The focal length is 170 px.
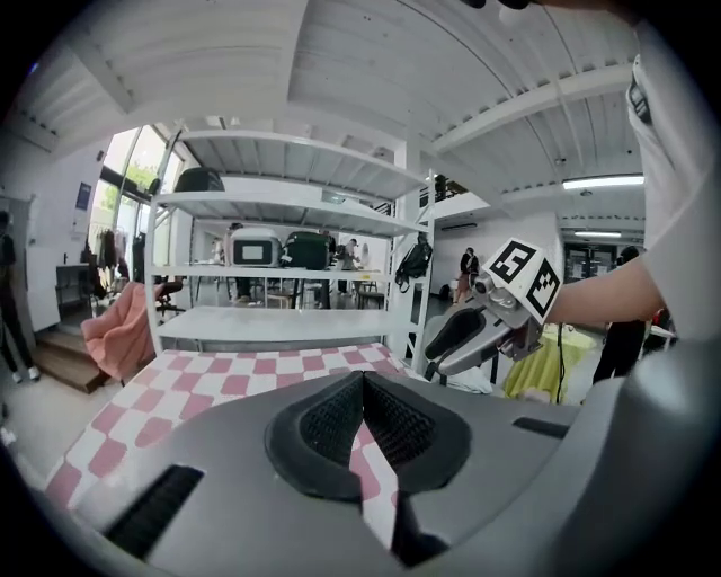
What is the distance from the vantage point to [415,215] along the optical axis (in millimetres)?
1764

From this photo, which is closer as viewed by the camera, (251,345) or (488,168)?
(251,345)

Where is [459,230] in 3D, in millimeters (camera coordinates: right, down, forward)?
(2946, -1713, 4576)

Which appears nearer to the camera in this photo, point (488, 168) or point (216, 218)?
point (216, 218)

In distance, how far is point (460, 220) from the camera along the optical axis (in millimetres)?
4358

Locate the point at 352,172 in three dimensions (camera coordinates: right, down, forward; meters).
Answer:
(-0.075, -0.943, 1.246)

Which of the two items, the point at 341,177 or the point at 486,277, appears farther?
the point at 341,177

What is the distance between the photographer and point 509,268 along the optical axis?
0.565 feet

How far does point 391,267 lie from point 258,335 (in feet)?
4.742

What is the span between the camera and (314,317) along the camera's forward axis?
1403 mm

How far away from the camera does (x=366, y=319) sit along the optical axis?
1.494 m

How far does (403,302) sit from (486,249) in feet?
12.271

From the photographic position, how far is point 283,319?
48.85 inches

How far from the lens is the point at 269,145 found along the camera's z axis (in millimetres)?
845

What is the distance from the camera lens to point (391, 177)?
125.9cm

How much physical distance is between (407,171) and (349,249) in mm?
2930

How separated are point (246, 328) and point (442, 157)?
9.784ft

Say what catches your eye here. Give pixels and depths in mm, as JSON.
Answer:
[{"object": "white shelving rack", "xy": [283, 215], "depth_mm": 1210}]
